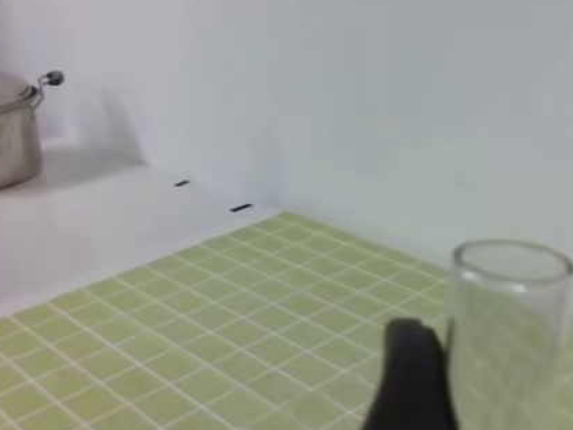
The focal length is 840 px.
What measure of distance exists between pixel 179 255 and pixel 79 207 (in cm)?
24.2

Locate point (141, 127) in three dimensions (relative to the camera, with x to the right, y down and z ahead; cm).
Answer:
(-23.0, -13.8, 132.6)

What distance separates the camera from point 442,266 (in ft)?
3.01

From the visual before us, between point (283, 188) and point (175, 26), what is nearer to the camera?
point (283, 188)

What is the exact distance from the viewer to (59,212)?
1.13 m

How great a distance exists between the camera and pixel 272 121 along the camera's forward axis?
1073 mm

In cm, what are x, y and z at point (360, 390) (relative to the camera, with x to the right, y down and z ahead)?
(6.1, 14.6, 69.8)

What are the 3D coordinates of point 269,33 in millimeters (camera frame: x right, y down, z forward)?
(-21, -223, 1027)

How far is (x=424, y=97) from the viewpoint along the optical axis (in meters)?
0.87

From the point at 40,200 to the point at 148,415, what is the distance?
582mm

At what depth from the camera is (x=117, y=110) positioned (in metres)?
1.36

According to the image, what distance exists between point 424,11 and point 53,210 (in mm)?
580

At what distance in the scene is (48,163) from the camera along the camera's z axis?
4.384 ft

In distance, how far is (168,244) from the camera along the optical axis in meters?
1.01

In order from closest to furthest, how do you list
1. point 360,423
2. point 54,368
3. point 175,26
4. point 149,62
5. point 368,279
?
point 360,423 < point 54,368 < point 368,279 < point 175,26 < point 149,62

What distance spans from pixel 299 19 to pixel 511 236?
35.5 centimetres

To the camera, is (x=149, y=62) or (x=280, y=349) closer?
(x=280, y=349)

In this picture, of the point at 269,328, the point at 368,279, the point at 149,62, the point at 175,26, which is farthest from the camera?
the point at 149,62

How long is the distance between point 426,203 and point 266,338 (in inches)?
9.80

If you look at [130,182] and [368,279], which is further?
[130,182]

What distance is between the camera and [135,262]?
0.97 meters

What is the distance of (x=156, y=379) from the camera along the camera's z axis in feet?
2.37

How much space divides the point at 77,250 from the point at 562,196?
561 millimetres
